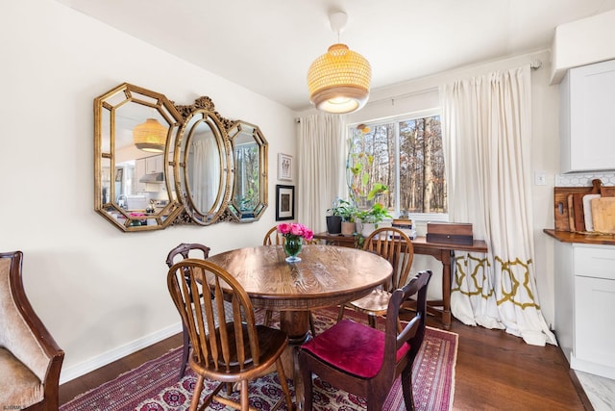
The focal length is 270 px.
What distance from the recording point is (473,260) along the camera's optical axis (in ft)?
8.49

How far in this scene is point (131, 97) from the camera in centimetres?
210

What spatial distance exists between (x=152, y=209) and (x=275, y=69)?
5.83 feet

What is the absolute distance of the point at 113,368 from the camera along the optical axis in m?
1.93

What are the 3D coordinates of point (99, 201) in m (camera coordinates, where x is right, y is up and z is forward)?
(-1.49, 0.03, 1.93)

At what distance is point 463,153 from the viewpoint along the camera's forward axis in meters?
2.65

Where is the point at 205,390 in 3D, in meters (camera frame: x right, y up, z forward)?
(-0.63, -1.14, 1.66)

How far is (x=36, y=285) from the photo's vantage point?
5.53 feet

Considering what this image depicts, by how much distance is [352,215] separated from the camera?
3.08 meters

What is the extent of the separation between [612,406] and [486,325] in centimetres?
93

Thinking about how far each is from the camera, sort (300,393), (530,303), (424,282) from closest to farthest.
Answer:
(424,282) < (300,393) < (530,303)

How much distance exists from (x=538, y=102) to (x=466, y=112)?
1.85 feet

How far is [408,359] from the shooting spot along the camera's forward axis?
4.22 feet

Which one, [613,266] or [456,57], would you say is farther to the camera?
[456,57]

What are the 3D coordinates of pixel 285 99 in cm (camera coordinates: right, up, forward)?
(-28, 138, 352)

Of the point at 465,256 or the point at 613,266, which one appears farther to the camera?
the point at 465,256

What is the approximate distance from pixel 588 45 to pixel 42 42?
3772 mm

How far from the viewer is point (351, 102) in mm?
1851

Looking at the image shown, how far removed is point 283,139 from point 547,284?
3.21 m

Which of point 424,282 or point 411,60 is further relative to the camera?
point 411,60

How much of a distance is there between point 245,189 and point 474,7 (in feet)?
8.27

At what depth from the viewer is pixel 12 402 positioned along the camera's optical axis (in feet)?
3.45

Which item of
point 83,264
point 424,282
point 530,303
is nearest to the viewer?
point 424,282
